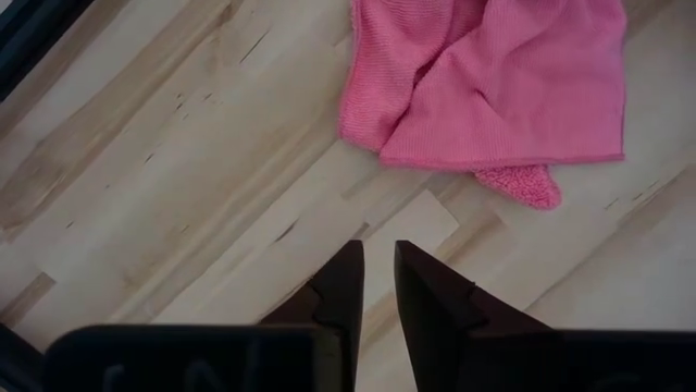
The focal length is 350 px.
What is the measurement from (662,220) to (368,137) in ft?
0.84

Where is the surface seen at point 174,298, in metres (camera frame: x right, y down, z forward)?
(-0.139, 0.078, 0.276)

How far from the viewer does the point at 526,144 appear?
236 mm

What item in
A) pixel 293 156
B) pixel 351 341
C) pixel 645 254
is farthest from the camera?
pixel 645 254

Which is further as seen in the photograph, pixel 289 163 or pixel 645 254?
pixel 645 254

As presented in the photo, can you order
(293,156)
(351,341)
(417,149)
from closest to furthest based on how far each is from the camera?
(351,341) < (417,149) < (293,156)

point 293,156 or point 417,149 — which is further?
point 293,156

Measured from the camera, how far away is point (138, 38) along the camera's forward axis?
0.24 metres

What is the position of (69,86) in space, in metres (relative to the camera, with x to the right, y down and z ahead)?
(-0.198, -0.079, 0.245)

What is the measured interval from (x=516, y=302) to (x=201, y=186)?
10.58 inches

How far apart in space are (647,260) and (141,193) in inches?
16.13

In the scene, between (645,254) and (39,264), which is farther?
(645,254)

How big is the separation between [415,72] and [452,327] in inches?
7.97

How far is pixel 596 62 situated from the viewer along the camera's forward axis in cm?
24.8

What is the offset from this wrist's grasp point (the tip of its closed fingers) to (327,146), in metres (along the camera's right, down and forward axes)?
(-0.027, -0.059, 0.153)

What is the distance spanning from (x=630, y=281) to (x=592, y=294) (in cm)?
3.4

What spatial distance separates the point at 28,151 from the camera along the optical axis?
251 mm

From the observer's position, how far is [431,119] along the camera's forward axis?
22.8 centimetres

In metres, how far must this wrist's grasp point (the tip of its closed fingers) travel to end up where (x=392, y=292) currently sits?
0.19

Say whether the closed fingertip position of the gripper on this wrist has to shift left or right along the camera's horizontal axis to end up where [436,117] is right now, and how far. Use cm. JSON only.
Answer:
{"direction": "right", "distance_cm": 4.6}

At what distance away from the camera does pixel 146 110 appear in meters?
0.25

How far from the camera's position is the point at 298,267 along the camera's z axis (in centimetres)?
27.7

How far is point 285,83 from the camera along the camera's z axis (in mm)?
253

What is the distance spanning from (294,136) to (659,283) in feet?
1.08

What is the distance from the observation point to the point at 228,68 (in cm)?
24.9

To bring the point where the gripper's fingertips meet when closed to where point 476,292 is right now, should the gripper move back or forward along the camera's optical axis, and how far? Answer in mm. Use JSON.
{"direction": "back", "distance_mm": 38}

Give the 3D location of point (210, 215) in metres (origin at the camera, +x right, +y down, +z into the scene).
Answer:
(-0.106, 0.012, 0.266)
